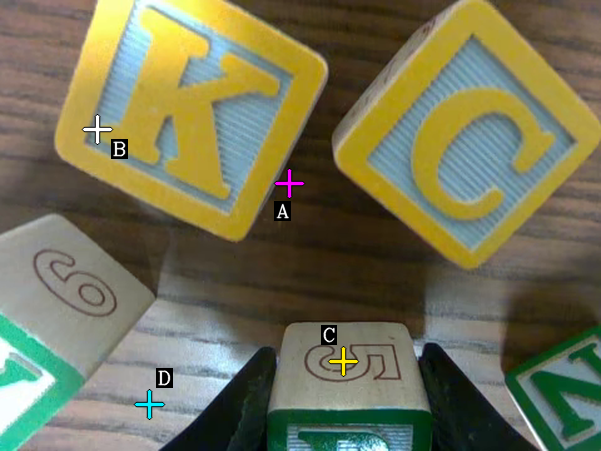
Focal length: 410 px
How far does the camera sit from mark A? 9.1 centimeters
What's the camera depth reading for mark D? 11.1 centimeters
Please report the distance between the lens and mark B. 5.9 centimeters
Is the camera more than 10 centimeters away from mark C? no
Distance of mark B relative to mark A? 4.1 centimeters
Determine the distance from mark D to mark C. 5.8 centimeters
